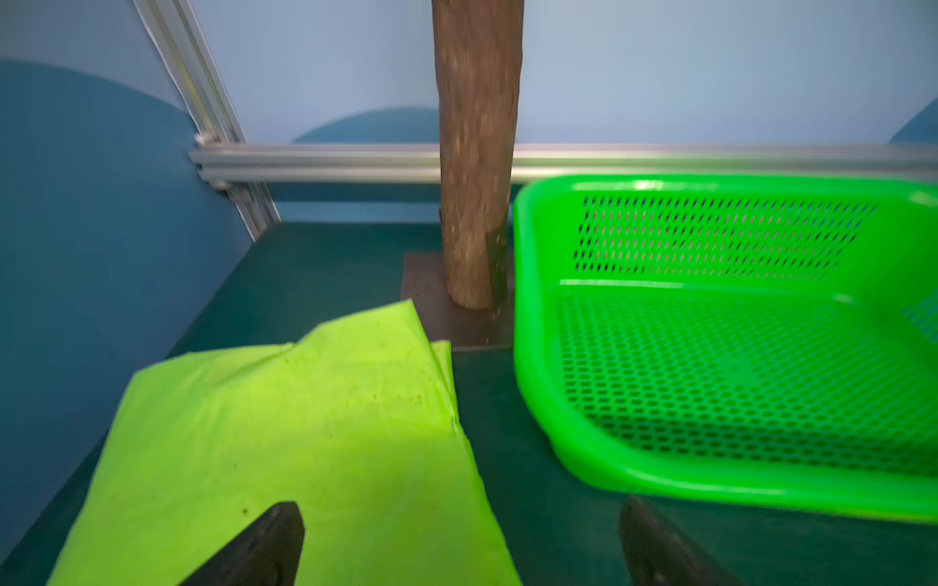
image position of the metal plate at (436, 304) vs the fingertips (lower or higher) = Higher
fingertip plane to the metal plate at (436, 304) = 8.4 inches
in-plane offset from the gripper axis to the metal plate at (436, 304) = Left by 1.1 inches, then down by 2.3 inches
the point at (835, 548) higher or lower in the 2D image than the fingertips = Lower
